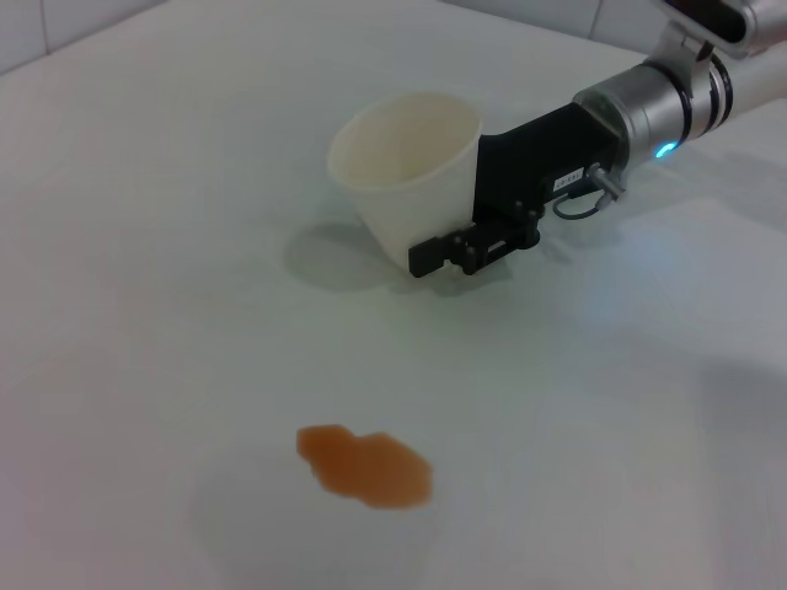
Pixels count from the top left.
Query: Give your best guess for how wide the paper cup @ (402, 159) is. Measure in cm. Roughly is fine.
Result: Just about 8 centimetres.
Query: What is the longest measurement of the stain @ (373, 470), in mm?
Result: I'd say 55 millimetres.
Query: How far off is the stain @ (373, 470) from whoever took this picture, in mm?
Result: The depth is 317 millimetres.
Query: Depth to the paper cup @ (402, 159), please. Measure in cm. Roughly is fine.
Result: Its depth is about 42 centimetres.
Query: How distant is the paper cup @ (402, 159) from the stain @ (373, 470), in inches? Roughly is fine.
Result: 7 inches or so.
